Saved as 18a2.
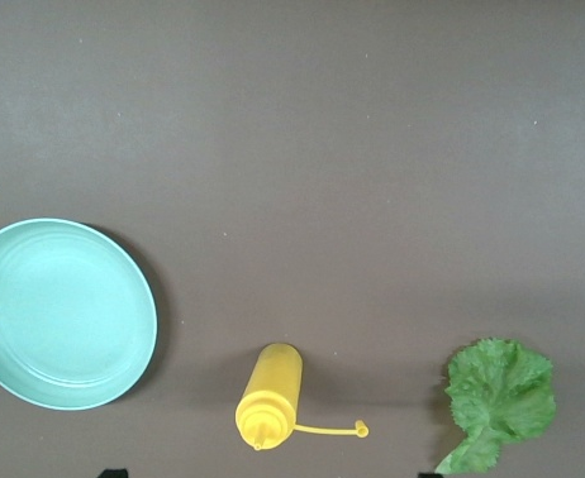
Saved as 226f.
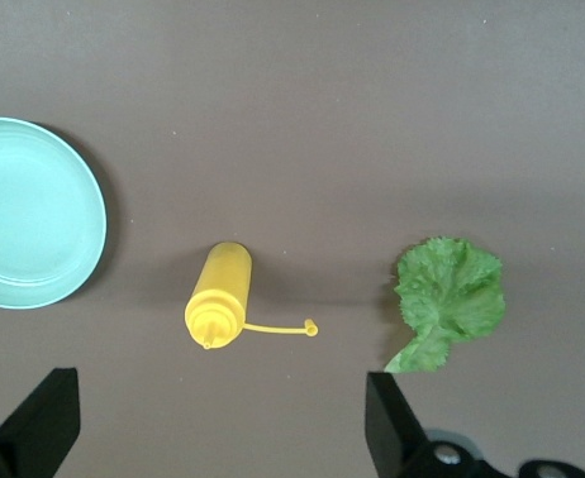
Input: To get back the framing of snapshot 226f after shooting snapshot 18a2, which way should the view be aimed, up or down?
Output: down
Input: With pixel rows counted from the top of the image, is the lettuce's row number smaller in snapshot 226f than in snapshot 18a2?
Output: yes
